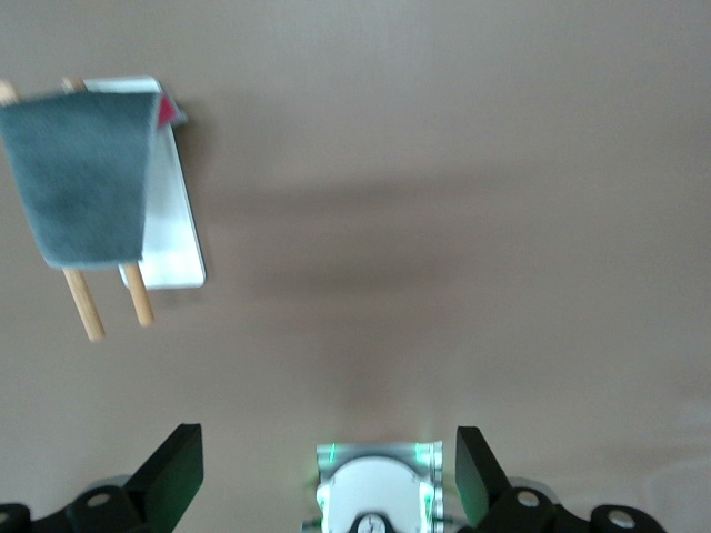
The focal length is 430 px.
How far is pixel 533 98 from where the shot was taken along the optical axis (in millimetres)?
445

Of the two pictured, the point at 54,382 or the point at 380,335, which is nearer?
the point at 380,335

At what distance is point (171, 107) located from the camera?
16.59 inches

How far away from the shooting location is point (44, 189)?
14.44 inches

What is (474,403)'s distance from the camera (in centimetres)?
60.9

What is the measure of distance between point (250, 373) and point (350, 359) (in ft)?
0.47

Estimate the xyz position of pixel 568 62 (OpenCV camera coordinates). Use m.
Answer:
(0.211, -0.211, 0.430)

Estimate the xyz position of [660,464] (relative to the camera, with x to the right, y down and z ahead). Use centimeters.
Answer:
(45.6, 29.2, 64.5)

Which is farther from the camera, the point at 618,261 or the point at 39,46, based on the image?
the point at 618,261

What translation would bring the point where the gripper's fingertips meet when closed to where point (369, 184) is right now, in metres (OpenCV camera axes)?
(0.022, -0.160, 0.324)

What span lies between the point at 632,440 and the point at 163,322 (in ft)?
2.26

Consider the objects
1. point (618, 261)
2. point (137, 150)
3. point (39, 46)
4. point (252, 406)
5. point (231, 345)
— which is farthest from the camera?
point (252, 406)

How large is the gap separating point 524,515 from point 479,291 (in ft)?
1.49

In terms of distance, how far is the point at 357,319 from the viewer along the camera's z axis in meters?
0.56

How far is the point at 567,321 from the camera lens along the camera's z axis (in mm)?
551

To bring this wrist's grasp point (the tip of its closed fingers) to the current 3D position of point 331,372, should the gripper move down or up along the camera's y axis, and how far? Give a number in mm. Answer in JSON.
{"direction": "down", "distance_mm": 78}

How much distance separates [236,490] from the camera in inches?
27.55

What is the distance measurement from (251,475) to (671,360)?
0.64 m

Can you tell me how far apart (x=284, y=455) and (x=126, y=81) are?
0.55m

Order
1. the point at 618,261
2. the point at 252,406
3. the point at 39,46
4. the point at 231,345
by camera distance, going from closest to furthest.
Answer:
the point at 39,46 → the point at 618,261 → the point at 231,345 → the point at 252,406

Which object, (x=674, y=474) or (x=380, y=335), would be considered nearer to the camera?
(x=380, y=335)

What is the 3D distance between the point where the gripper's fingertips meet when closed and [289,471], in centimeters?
58.1

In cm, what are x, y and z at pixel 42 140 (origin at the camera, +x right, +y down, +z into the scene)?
(-26.2, -10.9, 35.3)

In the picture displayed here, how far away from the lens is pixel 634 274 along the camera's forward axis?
52.1 centimetres

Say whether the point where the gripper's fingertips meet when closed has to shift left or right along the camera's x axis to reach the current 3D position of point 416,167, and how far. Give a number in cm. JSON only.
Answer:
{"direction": "right", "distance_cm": 7.4}

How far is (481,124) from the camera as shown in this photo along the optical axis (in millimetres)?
458

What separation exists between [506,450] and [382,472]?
18.8cm
